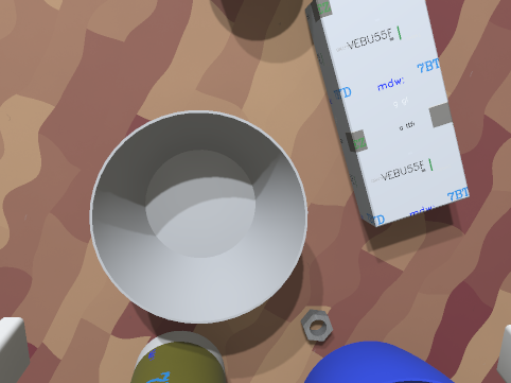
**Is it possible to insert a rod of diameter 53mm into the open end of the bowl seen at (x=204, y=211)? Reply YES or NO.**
YES.

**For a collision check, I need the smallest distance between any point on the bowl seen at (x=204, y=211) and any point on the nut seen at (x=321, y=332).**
56mm.

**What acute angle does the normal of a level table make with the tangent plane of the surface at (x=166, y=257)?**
25 degrees.

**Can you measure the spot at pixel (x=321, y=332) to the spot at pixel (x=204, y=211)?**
103mm.

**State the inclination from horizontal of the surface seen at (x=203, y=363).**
90 degrees.

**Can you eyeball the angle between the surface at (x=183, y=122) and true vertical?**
22 degrees.

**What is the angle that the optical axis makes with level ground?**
80 degrees.

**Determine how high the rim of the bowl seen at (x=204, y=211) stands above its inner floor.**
44mm.

